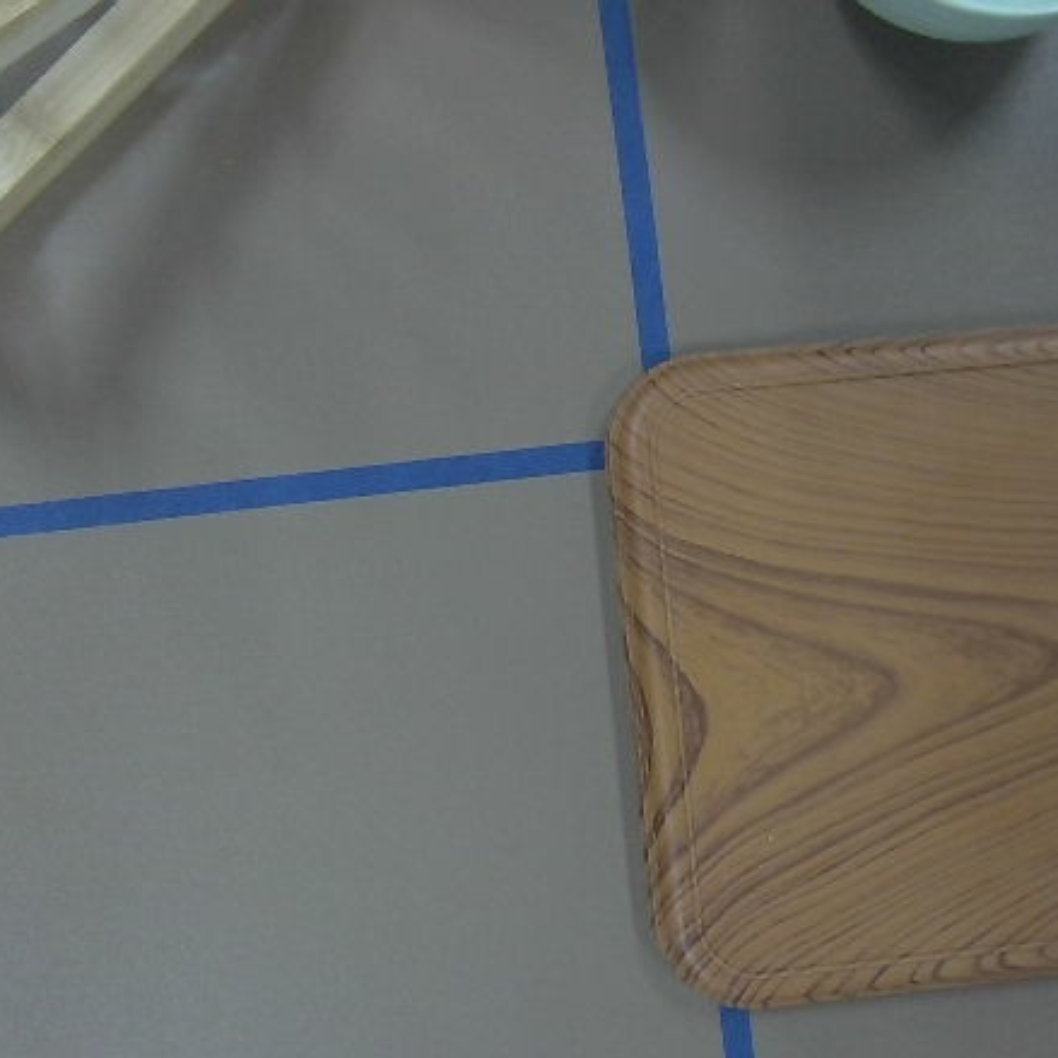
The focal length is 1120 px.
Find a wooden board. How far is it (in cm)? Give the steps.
Position in the image: (957, 591)
Edge pixels: (949, 341), (1003, 978)
Span in the image = √((1003 - 949)² + (978 - 341)²) = 639 px
Actual span ≈ 21.2 cm
Distance from the camera = focal length × actual span / span in the image = 1120 × 21.2 / 639 = 37.2 cm
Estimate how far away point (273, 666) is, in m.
0.377
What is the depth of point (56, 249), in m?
0.377
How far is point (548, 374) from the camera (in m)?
0.382
